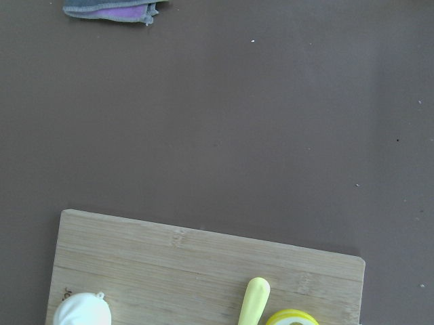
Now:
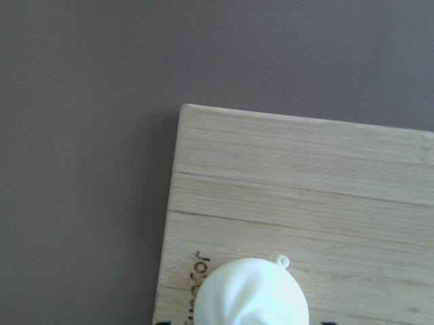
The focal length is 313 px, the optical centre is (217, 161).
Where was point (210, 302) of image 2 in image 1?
[56, 313]
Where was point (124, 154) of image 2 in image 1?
[40, 232]
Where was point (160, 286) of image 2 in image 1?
[49, 304]
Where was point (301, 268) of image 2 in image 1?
[114, 299]
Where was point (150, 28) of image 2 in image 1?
[54, 167]
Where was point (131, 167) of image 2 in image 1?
[44, 240]
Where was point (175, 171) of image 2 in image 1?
[57, 245]
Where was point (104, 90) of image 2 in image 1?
[32, 198]
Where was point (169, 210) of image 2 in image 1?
[54, 265]
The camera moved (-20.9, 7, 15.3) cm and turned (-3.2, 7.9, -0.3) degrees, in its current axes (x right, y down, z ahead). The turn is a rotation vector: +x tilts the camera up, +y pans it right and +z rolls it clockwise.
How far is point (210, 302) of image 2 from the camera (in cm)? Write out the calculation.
Same point in image 1: (56, 313)
Lens distortion: small
Corrected for the turn = (56, 313) rotated by (3.2, -7.9, 0.3) degrees = (1, 303)
Disparity in x = 1 - 210 = -209 px
Pixels from centre = 1 - 217 = -216 px
Depth = (focal length * move right - pixels from centre * move ahead) / disparity = (313 * (-20.9) - (-216) * 15.3) / (-209) = (-6541.7 - (-3304.8)) / (-209) = -3236.9 / (-209) = 15.5 cm
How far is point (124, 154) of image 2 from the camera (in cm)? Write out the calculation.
Same point in image 1: (40, 232)
Lens distortion: small
Corrected for the turn = (40, 232) rotated by (3.2, -7.9, 0.3) degrees = (-20, 219)
Disparity in x = -20 - 124 = -144 px
Pixels from centre = -20 - 217 = -237 px
Depth = (focal length * move right - pixels from centre * move ahead) / disparity = (313 * (-20.9) - (-237) * 15.3) / (-144) = (-6541.7 - (-3626.1)) / (-144) = -2915.6 / (-144) = 20.2 cm
